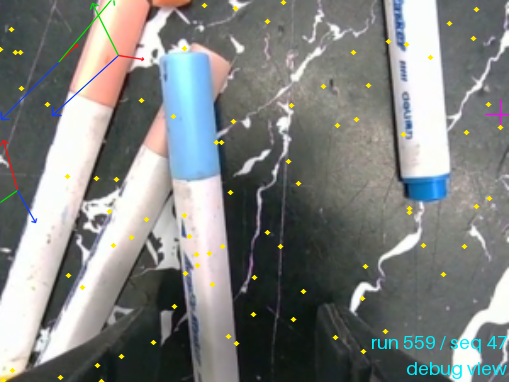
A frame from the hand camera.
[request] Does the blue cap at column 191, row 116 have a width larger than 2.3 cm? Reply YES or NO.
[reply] NO
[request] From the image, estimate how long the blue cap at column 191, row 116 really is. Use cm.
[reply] Approximately 3.0 cm
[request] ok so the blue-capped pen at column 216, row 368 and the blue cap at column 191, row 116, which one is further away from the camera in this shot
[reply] The blue-capped pen
